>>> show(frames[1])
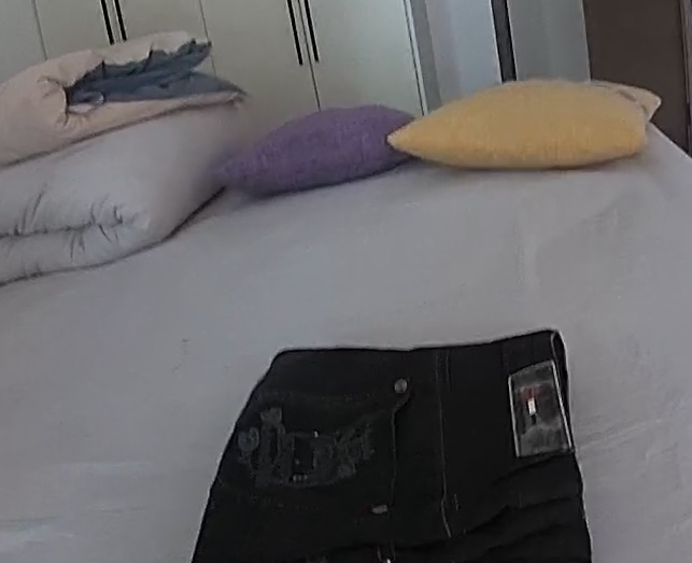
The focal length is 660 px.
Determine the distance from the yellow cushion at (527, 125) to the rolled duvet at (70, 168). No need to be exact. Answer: It comes to 0.8 m.
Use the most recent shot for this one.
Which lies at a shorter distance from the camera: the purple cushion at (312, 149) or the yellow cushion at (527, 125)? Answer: The closer one is the yellow cushion.
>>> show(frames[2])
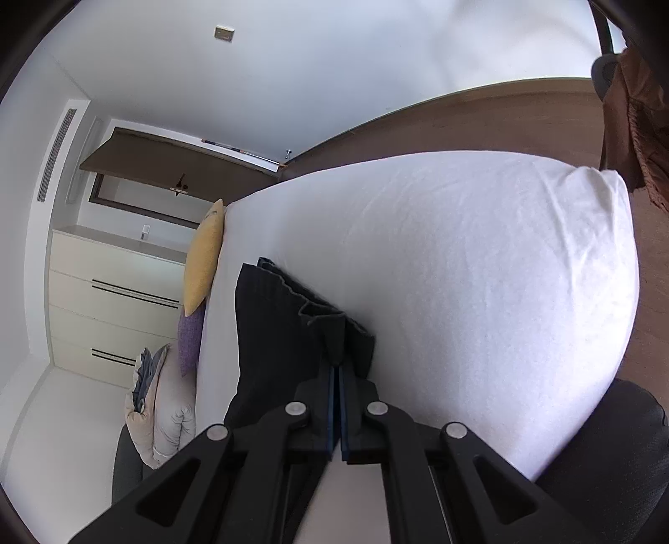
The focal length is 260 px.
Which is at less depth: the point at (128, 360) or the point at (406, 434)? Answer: The point at (406, 434) sits closer.
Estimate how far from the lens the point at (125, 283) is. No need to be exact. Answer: Approximately 2.0 m.
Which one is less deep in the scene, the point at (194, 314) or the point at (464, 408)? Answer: The point at (464, 408) is closer to the camera.
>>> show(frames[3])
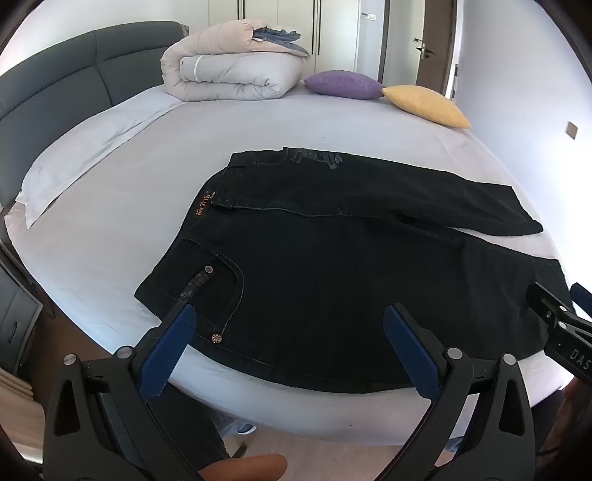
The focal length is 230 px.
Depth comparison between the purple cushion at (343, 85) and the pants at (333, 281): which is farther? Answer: The purple cushion is deeper.
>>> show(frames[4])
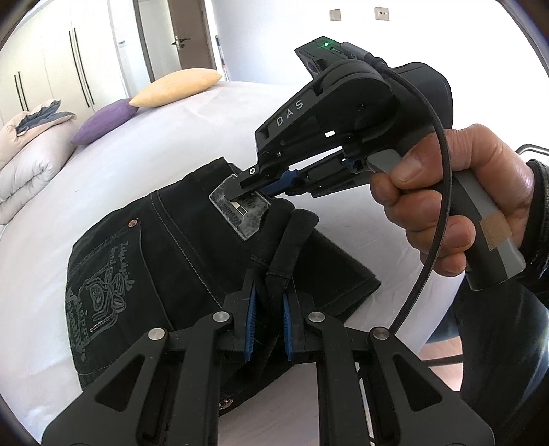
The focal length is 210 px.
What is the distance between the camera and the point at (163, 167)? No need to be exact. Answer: 0.4 m.
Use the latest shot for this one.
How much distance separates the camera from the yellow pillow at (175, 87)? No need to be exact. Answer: About 0.8 m.
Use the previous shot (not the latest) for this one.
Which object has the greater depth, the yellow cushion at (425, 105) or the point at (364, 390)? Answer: That's the yellow cushion at (425, 105).
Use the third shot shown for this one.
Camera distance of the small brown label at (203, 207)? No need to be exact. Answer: About 0.3 m from the camera.
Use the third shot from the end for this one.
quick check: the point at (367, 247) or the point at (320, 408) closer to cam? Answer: the point at (320, 408)
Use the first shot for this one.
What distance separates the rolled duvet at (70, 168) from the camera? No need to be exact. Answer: 1.2 m, roughly.
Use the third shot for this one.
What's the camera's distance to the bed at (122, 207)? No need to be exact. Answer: 0.4 m.
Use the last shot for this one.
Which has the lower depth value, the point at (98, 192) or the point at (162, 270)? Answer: Going with the point at (162, 270).
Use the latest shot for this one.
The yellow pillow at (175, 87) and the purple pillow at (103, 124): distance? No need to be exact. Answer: Approximately 0.4 m.
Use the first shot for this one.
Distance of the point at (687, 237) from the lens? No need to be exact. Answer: Maybe 0.6 m.
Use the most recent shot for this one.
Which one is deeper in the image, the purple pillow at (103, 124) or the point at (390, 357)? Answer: The purple pillow at (103, 124) lies farther out.
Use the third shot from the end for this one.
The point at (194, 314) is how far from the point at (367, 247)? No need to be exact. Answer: Roughly 1.2 m in a straight line.
